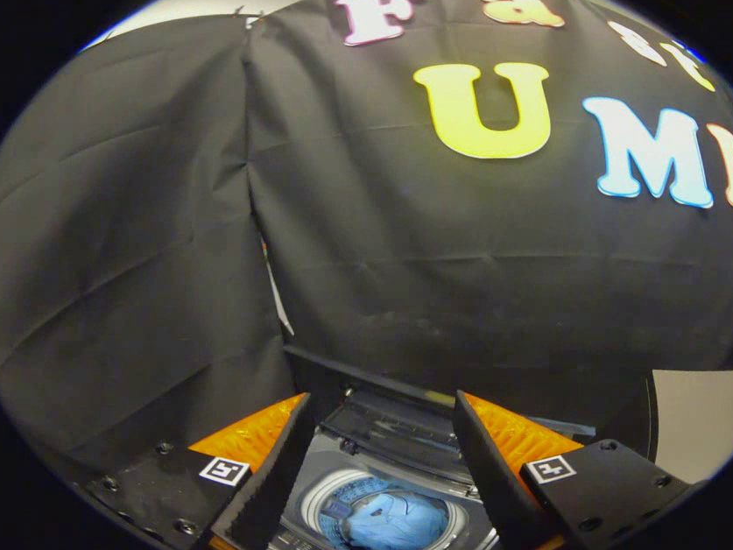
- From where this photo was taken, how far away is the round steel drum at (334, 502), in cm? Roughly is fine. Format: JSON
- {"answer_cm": 37}
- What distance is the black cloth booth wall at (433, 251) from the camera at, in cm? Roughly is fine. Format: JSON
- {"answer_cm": 72}
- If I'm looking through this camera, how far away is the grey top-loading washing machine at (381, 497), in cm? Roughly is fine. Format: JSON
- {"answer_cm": 38}
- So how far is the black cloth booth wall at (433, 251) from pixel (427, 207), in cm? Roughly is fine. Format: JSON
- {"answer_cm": 13}
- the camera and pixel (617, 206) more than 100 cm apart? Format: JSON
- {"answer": false}
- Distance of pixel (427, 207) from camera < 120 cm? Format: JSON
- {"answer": true}
